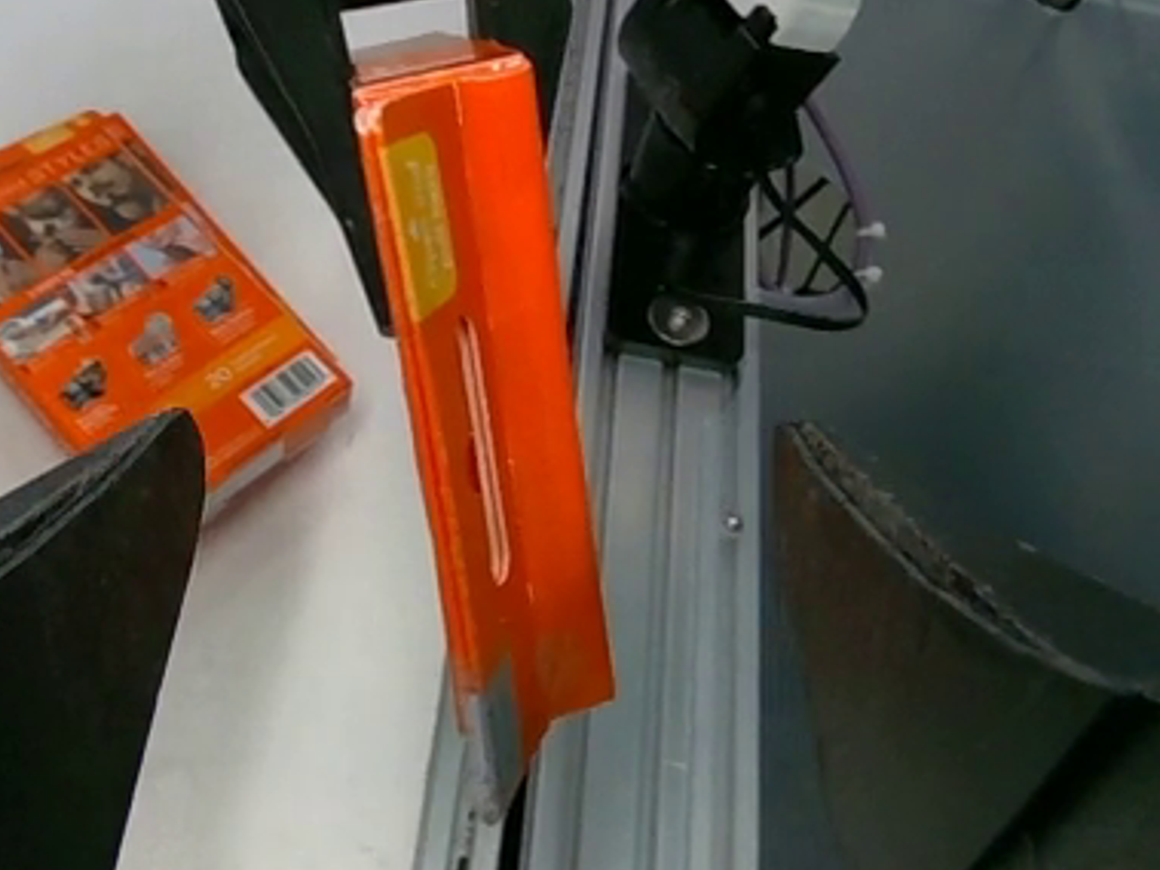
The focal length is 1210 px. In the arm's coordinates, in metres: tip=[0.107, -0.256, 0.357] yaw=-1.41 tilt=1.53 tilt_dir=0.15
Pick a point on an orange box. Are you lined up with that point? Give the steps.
Orange box: pixel (451, 130)
Spot straight below the gripper: (479, 471)
Gap right in the image ≈ -0.009 m
Gap up in the image ≈ 0.035 m
Image right, in the arm's axes = (cos(yaw), sin(yaw)) = (cos(-1.41), sin(-1.41)) = (0.160, -0.987)
Image up, in the arm's axes = (-sin(yaw), cos(yaw)) = (0.987, 0.160)
Move = gap right · image right + gap up · image up = -0.009 · (0.160, -0.987) + 0.035 · (0.987, 0.160) = (0.033, 0.014) m
New position = tip + move = (0.107, -0.256) + (0.033, 0.014) = (0.140, -0.242) m
Distance to move = √(0.033² + 0.014²) = 0.036 m
Lined up (within 0.02 m)? 0.036 ≥ 0.02, so no
